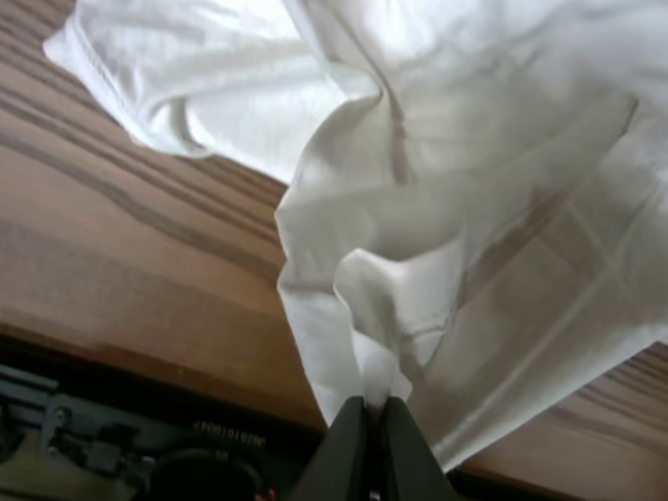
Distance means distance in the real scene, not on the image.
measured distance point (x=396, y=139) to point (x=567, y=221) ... 8.9 centimetres
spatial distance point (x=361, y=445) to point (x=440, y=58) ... 15.2 centimetres
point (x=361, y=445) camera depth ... 7.3 centimetres
